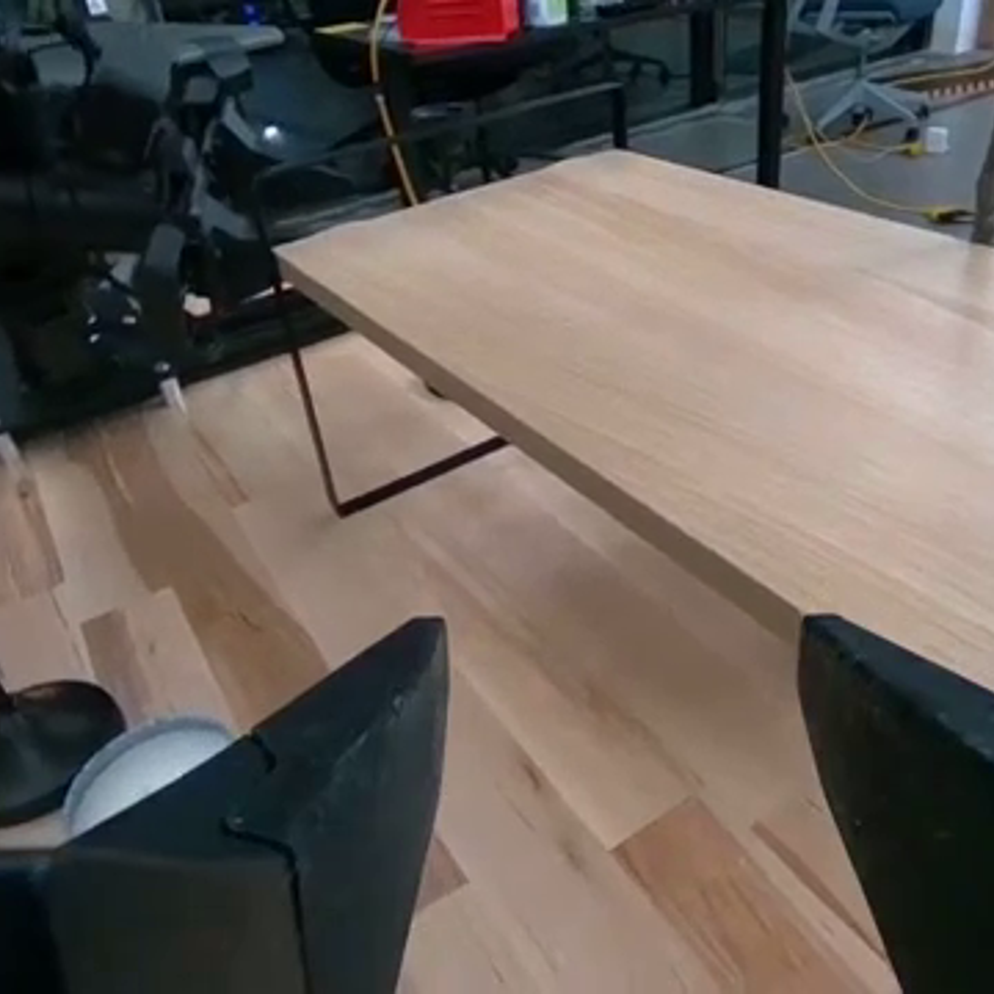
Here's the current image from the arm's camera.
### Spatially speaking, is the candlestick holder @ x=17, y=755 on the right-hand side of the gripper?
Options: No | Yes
No

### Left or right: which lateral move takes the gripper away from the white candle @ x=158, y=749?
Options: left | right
right

